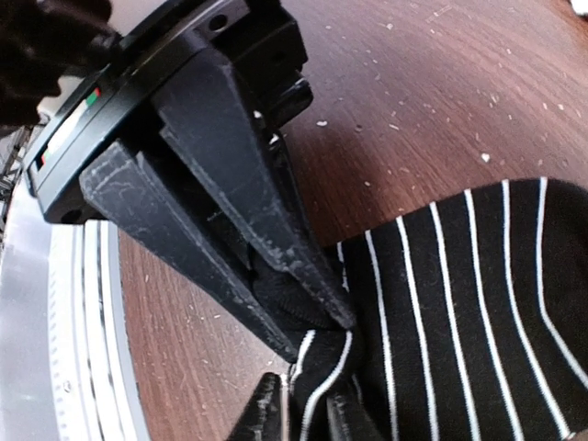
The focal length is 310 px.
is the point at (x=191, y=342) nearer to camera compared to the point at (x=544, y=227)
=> No.
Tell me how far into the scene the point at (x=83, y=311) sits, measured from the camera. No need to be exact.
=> Roughly 191 millimeters.
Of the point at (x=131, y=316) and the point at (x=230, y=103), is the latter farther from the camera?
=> No.
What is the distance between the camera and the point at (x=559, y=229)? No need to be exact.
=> Roughly 71 millimeters.
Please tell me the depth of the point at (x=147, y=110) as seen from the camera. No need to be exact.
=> Roughly 68 millimeters.
